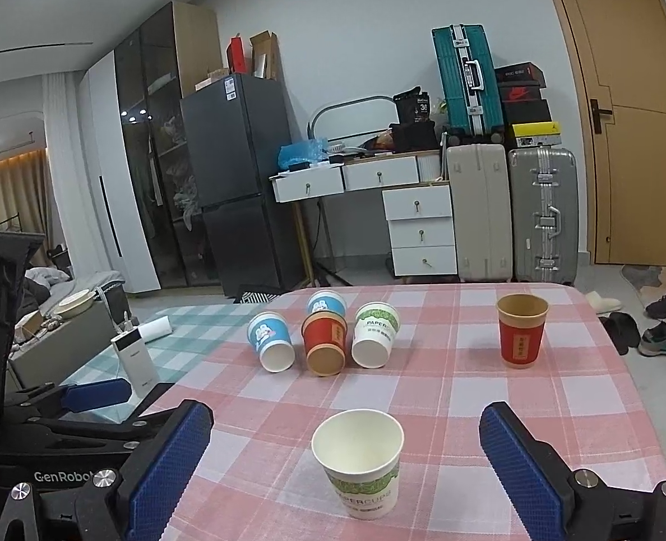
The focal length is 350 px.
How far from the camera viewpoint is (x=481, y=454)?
0.951 ft

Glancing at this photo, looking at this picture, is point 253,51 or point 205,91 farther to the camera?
point 253,51

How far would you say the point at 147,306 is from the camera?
2.630 meters

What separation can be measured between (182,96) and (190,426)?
2.560 meters

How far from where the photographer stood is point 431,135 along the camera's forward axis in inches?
65.70

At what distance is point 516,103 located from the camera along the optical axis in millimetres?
1477

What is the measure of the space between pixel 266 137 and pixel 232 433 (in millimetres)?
2025

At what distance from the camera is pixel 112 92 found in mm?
2291

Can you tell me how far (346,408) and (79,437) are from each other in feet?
1.149

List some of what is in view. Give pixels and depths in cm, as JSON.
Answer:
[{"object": "red cup", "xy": [521, 330], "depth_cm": 38.4}]

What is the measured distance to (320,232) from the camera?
8.188 ft

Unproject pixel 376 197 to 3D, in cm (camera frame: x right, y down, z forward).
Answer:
(29.0, -50.0, 228.3)

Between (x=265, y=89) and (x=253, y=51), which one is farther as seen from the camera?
(x=253, y=51)

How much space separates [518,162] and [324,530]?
5.587 ft

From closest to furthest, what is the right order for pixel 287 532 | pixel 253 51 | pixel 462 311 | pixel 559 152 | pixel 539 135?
pixel 287 532, pixel 462 311, pixel 559 152, pixel 539 135, pixel 253 51

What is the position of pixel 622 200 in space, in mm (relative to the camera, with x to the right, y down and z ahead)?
(1915, -543, 1663)

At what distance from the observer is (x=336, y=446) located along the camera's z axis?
26.8cm

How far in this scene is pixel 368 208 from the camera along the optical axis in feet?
7.656
